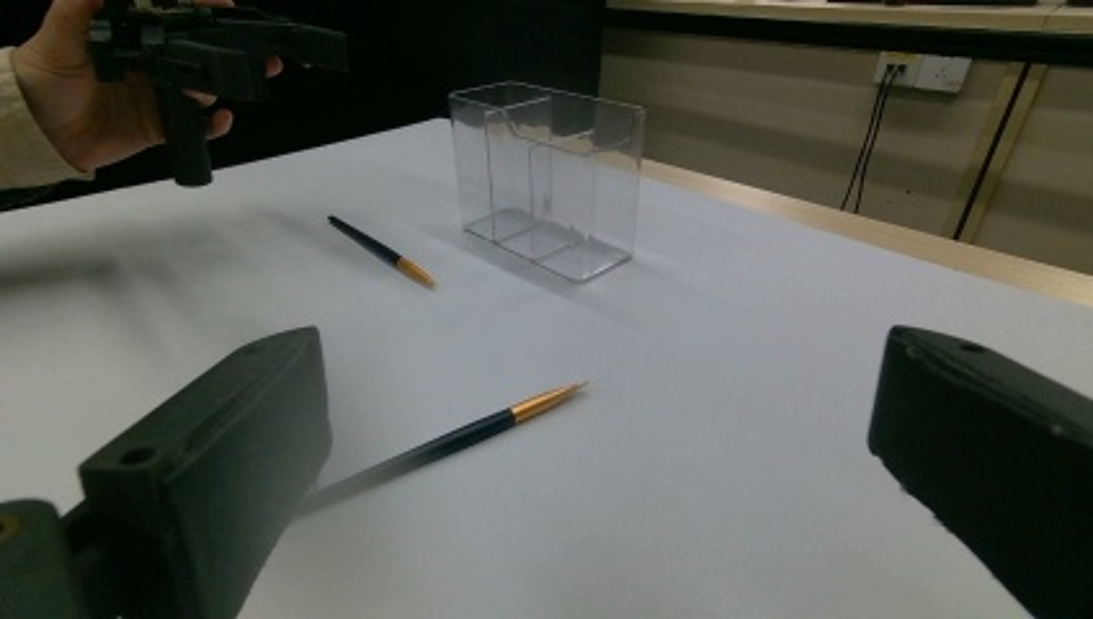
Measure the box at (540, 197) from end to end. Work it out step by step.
True size: about 12.4 cm
Endpoints: (536, 264), (548, 89)
Size in the image = sqrt((548 - 536)^2 + (264 - 89)^2) = 175 px
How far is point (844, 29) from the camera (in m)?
0.978
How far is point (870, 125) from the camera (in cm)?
132.4
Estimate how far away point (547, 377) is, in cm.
27.8
